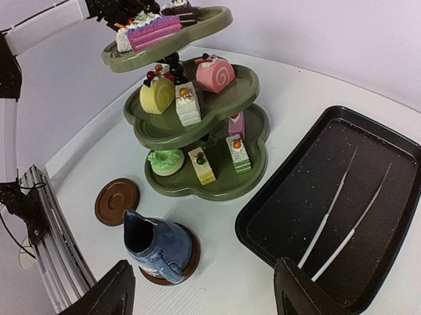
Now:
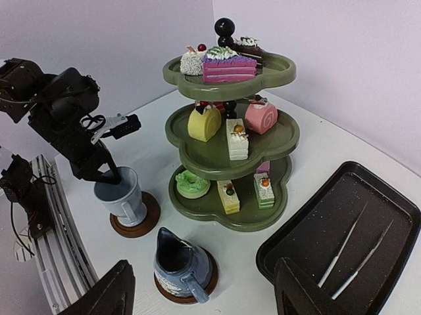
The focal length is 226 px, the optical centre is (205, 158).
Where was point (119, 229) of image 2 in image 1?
[103, 219]
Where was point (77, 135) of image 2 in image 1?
moved
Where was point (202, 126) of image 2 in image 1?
[152, 99]
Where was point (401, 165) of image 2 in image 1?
[395, 103]
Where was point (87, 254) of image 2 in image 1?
[79, 249]
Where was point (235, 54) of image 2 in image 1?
[157, 16]
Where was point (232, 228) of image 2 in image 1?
[211, 199]
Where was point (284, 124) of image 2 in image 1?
[243, 77]
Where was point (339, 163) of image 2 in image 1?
[321, 110]
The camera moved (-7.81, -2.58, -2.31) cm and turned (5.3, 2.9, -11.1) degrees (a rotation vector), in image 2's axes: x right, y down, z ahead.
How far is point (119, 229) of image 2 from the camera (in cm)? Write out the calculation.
In image 1: (103, 219)
Lens distortion: too large to triangulate
Depth by eye ≈ 41.8 cm
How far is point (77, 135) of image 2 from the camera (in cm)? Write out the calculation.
In image 1: it moved, so can't triangulate
Depth by eye ≈ 31.4 cm
